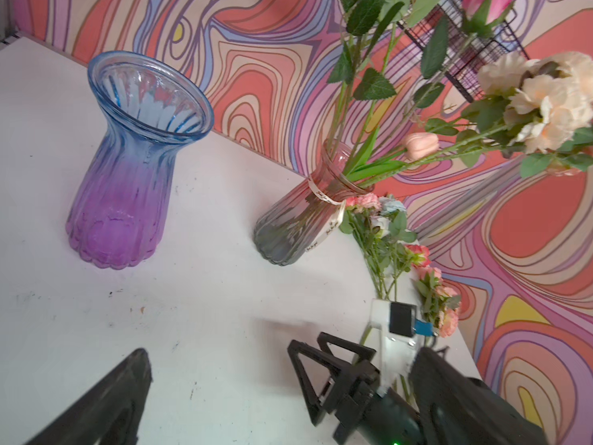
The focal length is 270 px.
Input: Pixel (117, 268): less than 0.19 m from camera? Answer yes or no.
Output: No.
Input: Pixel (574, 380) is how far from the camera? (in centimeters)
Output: Looks like 62.9 cm.
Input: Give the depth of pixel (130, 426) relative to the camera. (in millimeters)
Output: It's roughly 85 mm from the lens.
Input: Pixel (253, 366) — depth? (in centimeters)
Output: Looks like 37.5 cm.
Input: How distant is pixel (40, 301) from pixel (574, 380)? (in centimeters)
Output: Best guess: 96.8 cm.
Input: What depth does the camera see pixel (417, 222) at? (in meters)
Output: The camera is 0.989 m from pixel (417, 222).
